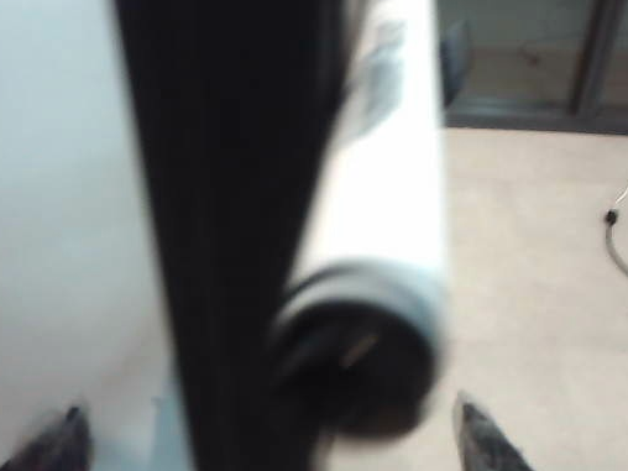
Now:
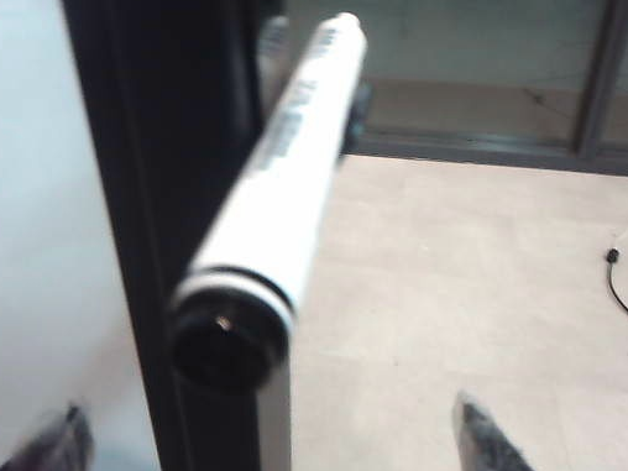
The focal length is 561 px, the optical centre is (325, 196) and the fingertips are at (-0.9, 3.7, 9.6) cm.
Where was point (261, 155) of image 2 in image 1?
[355, 116]
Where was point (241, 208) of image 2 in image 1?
[346, 186]
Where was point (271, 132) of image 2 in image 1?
[362, 87]
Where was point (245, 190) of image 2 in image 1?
[347, 163]
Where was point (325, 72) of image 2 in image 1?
[409, 10]
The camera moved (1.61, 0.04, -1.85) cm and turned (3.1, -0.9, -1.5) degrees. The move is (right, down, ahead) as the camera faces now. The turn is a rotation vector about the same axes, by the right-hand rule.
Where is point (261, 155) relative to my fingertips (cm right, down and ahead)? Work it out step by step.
In image 1: (355, 116)
Lens distortion: small
Without the rotation = (355, 116) rotated by (-3.1, 0.9, 1.5) degrees = (365, 148)
Parallax in x = 365 - 261 = 104 px
Pixels from centre = 365 - 325 = 40 px
Depth = (focal length * move right - pixels from centre * move ahead) / parallax = (561 * 1.61 - 40 * (-1.85)) / 104 = (903.21 - (-74)) / 104 = 977.21 / 104 = 9.4 cm
Right of the camera = (x - centre x) * depth / focal length = (261 - 325) * 9.4 / 561 = -1.1 cm
Down from the camera = (y - centre y) * depth / focal length = (155 - 196) * 9.4 / 561 = -0.7 cm
Offset = (right, down, depth) - fingertips = (-1.1, -0.7, 9.4) - (-0.9, 3.7, 9.6) = (-0.2, -4.4, -0.2) cm
Is that point where the fingertips would close? no
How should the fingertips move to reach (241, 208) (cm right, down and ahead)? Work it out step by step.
In image 1: (346, 186)
Lens distortion: small
Without the rotation = (346, 186) rotated by (-3.1, 0.9, 1.5) degrees = (355, 217)
Parallax in x = 355 - 241 = 114 px
Pixels from centre = 355 - 325 = 30 px
Depth = (focal length * move right - pixels from centre * move ahead) / parallax = (561 * 1.61 - 30 * (-1.85)) / 114 = (903.21 - (-55.5)) / 114 = 958.71 / 114 = 8.4 cm
Right of the camera = (x - centre x) * depth / focal length = (241 - 325) * 8.4 / 561 = -1.3 cm
Down from the camera = (y - centre y) * depth / focal length = (208 - 196) * 8.4 / 561 = 0.2 cm
Offset = (right, down, depth) - fingertips = (-1.3, 0.2, 8.4) - (-0.9, 3.7, 9.6) = (-0.4, -3.5, -1.2) cm
Is that point where the fingertips would close? no
